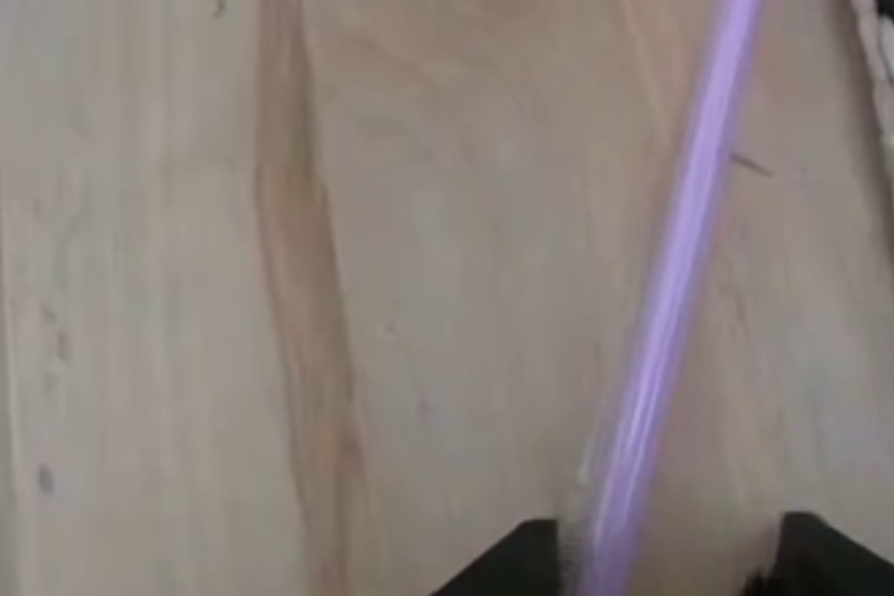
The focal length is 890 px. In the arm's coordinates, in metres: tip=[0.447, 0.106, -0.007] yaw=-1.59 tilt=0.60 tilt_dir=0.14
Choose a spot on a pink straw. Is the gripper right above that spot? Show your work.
Pink straw: pixel (654, 373)
Going straight down, the gripper lands at: (656, 553)
Offset right in the picture ≈ 0.001 m
Offset up in the picture ≈ 0.023 m
Picture right, in the arm's axes = (cos(yaw), sin(yaw)) = (cos(-1.59), sin(-1.59)) = (-0.019, -1.000)
Picture up, in the arm's axes = (-sin(yaw), cos(yaw)) = (1.000, -0.019)
Move = offset right × picture right + offset up × picture up = 0.001 × (-0.019, -1.000) + 0.023 × (1.000, -0.019) = (0.023, -0.001) m
Goal = tip + move = (0.447, 0.106) + (0.023, -0.001) = (0.470, 0.105) m
Length of the move = √(0.023² + (-0.001)²) = 0.023 m
Lined up (within 0.02 m)? 0.023 ≥ 0.02, so no
